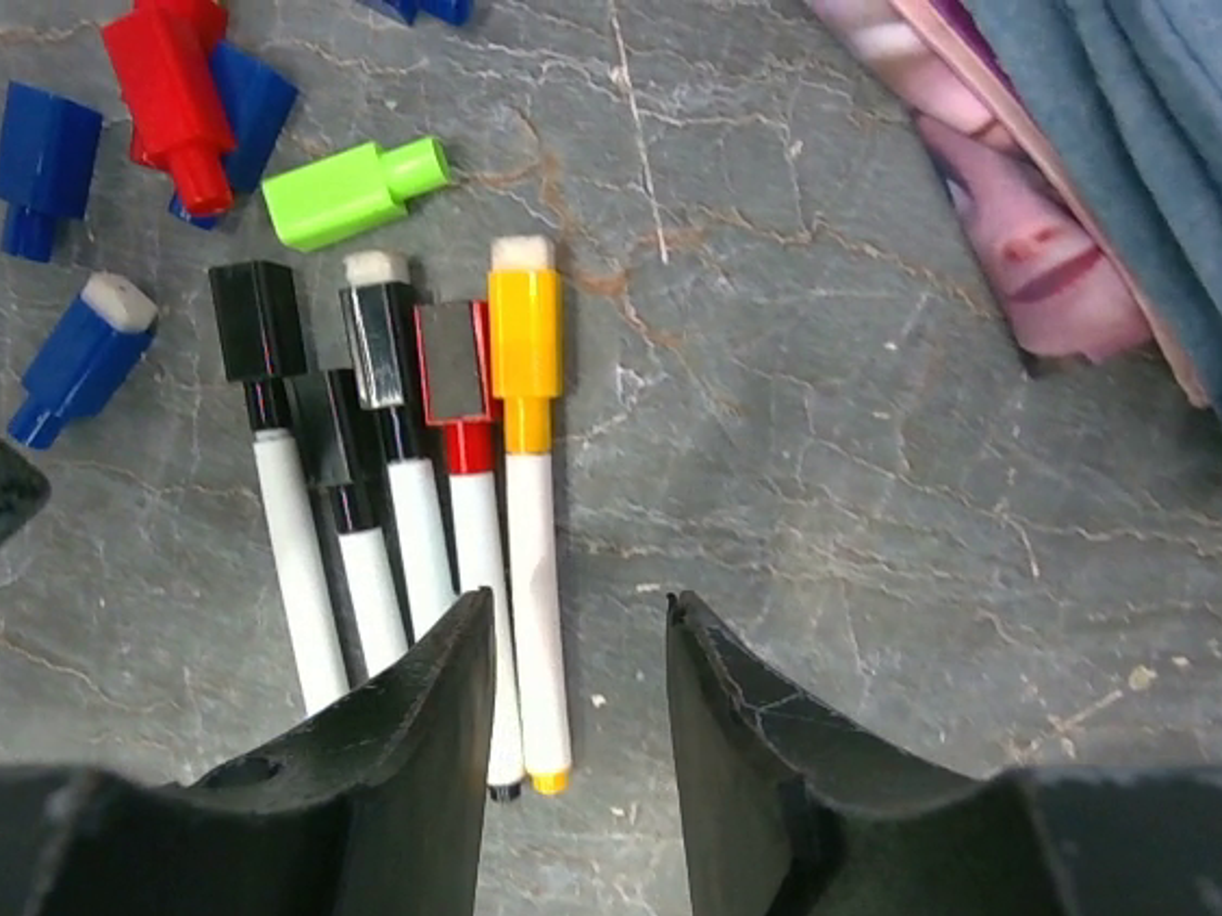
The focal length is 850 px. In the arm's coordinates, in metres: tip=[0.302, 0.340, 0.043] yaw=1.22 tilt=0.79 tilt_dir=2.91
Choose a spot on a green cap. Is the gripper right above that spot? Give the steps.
Green cap: at (326, 200)
Going straight down, the gripper lands at: (597, 588)
Offset right in the image ≈ -0.049 m
Offset up in the image ≈ 0.077 m
Image right, in the arm's axes = (cos(yaw), sin(yaw)) = (cos(1.22), sin(1.22)) = (0.344, 0.939)
Image up, in the arm's axes = (-sin(yaw), cos(yaw)) = (-0.939, 0.344)
Move = offset right × image right + offset up × image up = -0.049 × (0.344, 0.939) + 0.077 × (-0.939, 0.344) = (-0.089, -0.020) m
Goal = tip + move = (0.302, 0.340) + (-0.089, -0.020) = (0.213, 0.320) m
Distance to move = √((-0.089)² + (-0.020)²) = 0.091 m
Lined up (within 0.02 m)? 0.091 ≥ 0.02, so no
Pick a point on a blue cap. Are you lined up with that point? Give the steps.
Blue cap: at (48, 146)
Going straight down, the gripper lands at: (597, 588)
Offset right in the image ≈ -0.107 m
Offset up in the image ≈ 0.090 m
Image right, in the arm's axes = (cos(yaw), sin(yaw)) = (cos(1.22), sin(1.22)) = (0.344, 0.939)
Image up, in the arm's axes = (-sin(yaw), cos(yaw)) = (-0.939, 0.344)
Move = offset right × image right + offset up × image up = -0.107 × (0.344, 0.939) + 0.090 × (-0.939, 0.344) = (-0.121, -0.070) m
Goal = tip + move = (0.302, 0.340) + (-0.121, -0.070) = (0.181, 0.270) m
Distance to move = √((-0.121)² + (-0.070)²) = 0.140 m
Lined up (within 0.02 m)? 0.140 ≥ 0.02, so no
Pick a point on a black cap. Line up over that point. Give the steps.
Black cap: at (255, 291)
Going straight down, the gripper lands at: (597, 588)
Offset right in the image ≈ -0.066 m
Offset up in the image ≈ 0.060 m
Image right, in the arm's axes = (cos(yaw), sin(yaw)) = (cos(1.22), sin(1.22)) = (0.344, 0.939)
Image up, in the arm's axes = (-sin(yaw), cos(yaw)) = (-0.939, 0.344)
Move = offset right × image right + offset up × image up = -0.066 × (0.344, 0.939) + 0.060 × (-0.939, 0.344) = (-0.079, -0.041) m
Goal = tip + move = (0.302, 0.340) + (-0.079, -0.041) = (0.223, 0.299) m
Distance to move = √((-0.079)² + (-0.041)²) = 0.089 m
Lined up already (within 0.02 m)? 0.089 ≥ 0.02, so no
